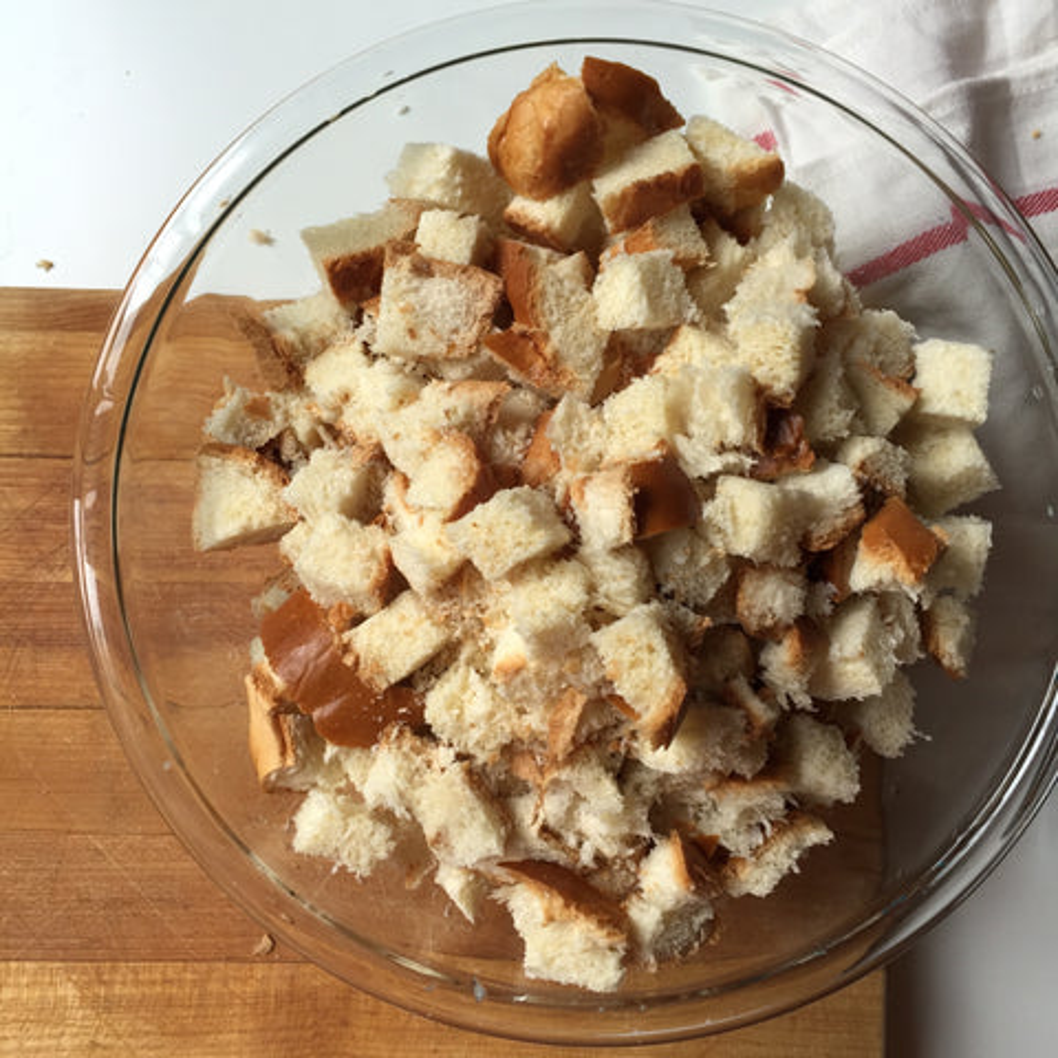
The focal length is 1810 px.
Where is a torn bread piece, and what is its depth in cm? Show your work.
Position in the image: (644, 671)
Opposite edges: (627, 613), (668, 741)
Apparent size = √((668 − 627)² + (741 − 613)²) = 134 px
True size ≈ 3.0 cm
Depth = focal length × true size / apparent size = 1810 × 3.0 / 134 = 40.5 cm
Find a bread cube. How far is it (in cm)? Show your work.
Position in the image: (774, 322)
Opposite edges: (774, 247), (779, 404)
Apparent size = √((779 − 774)² + (404 − 247)²) = 157 px
True size ≈ 3.6 cm
Depth = focal length × true size / apparent size = 1810 × 3.6 / 157 = 41.5 cm
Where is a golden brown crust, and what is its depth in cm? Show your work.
Position in the image: (329, 677)
Opposite edges: (267, 613), (382, 730)
Apparent size = √((382 − 267)² + (730 − 613)²) = 164 px
True size ≈ 3.9 cm
Depth = focal length × true size / apparent size = 1810 × 3.9 / 164 = 43.0 cm
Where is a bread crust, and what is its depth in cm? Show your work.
Position in the image: (547, 137)
Opposite edges: (523, 192), (571, 78)
Apparent size = √((571 − 523)² + (192 − 78)²) = 124 px
True size ≈ 3.0 cm
Depth = focal length × true size / apparent size = 1810 × 3.0 / 124 = 43.8 cm
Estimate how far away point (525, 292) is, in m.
0.433
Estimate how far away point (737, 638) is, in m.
0.427
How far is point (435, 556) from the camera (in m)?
0.419
